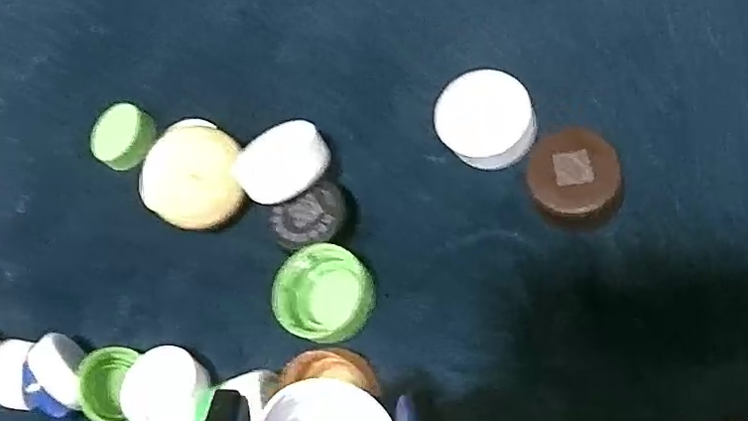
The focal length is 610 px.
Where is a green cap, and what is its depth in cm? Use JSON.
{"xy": [325, 286], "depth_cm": 19.5}
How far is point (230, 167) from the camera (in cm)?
22.0
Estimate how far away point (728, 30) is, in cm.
15.9
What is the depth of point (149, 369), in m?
0.212
